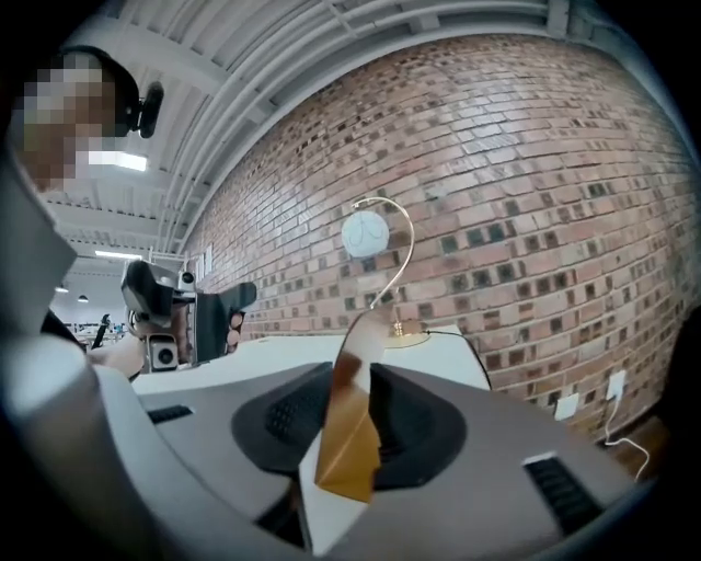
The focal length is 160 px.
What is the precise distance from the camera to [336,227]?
635mm

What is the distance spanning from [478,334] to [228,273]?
1499 mm

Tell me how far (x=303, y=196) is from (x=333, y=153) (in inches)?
9.79

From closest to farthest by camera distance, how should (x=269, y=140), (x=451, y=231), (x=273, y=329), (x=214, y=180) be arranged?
(x=451, y=231)
(x=273, y=329)
(x=269, y=140)
(x=214, y=180)

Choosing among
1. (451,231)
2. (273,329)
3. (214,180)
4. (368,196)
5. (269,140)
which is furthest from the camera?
(214,180)

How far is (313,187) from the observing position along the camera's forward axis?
2.323 feet

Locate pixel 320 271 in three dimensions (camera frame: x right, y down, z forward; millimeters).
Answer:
(-122, -26, 662)

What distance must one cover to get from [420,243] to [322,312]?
440 millimetres

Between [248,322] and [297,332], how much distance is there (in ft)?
1.505

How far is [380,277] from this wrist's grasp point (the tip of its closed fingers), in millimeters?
450

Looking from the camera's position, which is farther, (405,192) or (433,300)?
(405,192)

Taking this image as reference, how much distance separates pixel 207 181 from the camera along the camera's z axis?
1825mm

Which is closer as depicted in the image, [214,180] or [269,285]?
[269,285]

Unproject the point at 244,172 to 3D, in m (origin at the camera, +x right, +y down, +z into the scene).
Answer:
(-0.909, -0.904, 1.135)

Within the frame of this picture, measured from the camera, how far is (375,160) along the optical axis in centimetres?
56.6

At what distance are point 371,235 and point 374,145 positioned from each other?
475 millimetres

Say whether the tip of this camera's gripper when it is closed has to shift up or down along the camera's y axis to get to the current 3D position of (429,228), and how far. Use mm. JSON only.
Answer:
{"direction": "up", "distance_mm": 205}

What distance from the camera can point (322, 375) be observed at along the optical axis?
3.53 inches

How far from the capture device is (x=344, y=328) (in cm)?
59.6

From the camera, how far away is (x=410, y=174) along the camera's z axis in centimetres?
50.1

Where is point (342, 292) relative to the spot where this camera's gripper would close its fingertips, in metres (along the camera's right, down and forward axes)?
(-0.024, 0.000, 0.501)

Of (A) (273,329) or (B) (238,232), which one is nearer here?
(A) (273,329)

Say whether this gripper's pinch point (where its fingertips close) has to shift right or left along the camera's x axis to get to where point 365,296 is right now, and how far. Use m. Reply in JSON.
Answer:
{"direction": "right", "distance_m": 0.058}

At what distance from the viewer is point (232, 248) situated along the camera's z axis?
1086mm

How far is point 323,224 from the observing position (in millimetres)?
666

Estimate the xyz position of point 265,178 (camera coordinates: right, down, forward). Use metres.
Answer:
(-0.568, -0.667, 0.937)

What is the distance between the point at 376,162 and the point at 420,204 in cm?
25.7
